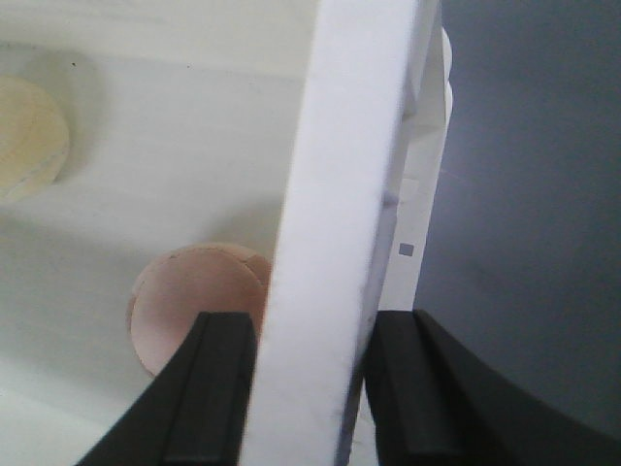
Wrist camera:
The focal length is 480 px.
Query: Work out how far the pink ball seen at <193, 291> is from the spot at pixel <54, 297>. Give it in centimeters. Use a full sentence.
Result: The 3D distance between the pink ball seen at <193, 291> and the spot at pixel <54, 297> comes to 17.9 centimeters.
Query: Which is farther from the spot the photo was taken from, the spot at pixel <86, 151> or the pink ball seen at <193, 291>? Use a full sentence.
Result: Of the two, the spot at pixel <86, 151> and the pink ball seen at <193, 291>, the farther is the spot at pixel <86, 151>.
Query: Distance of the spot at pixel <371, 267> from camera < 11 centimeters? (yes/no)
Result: yes
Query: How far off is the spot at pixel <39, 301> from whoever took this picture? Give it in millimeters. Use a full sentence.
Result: The spot at pixel <39, 301> appears at a camera distance of 349 millimeters.
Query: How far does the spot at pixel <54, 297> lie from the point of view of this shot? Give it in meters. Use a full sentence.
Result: The estimated depth of the spot at pixel <54, 297> from the camera is 0.346 meters.
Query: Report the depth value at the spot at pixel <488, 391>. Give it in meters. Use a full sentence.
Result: The range from the camera to the spot at pixel <488, 391> is 0.077 meters.
